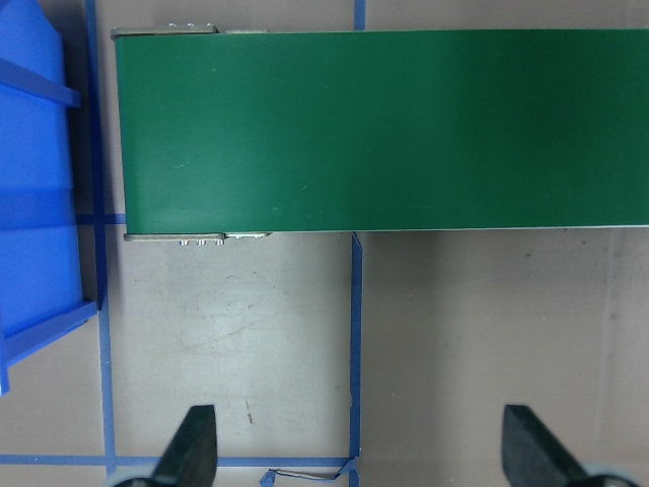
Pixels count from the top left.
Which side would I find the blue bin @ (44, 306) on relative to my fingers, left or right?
left
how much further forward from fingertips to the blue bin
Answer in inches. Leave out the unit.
8.5
